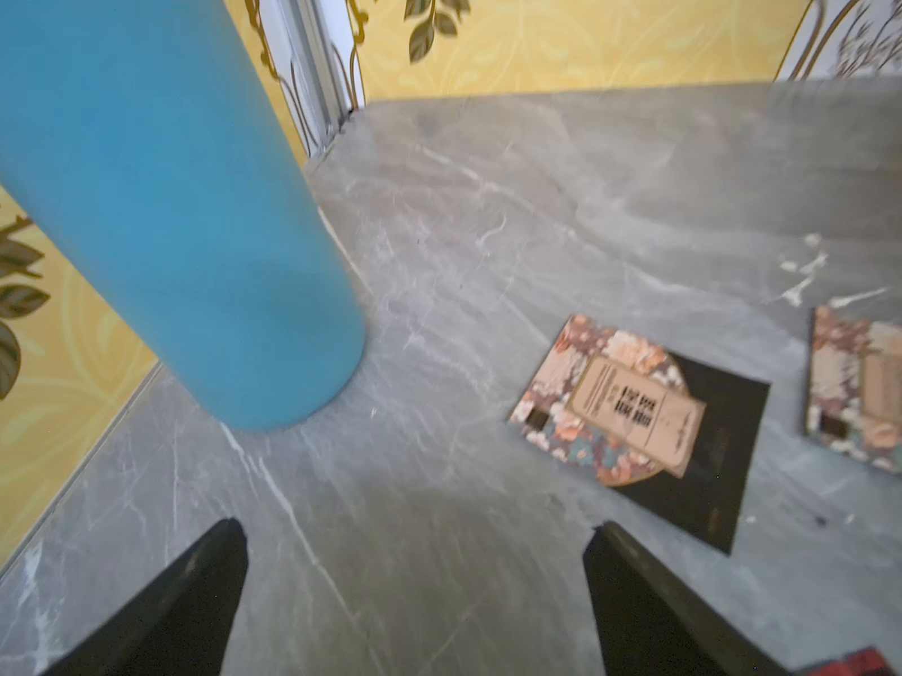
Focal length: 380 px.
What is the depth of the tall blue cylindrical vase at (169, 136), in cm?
11.6
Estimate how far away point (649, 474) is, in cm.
15.7
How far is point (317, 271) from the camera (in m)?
0.17
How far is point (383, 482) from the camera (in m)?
0.17
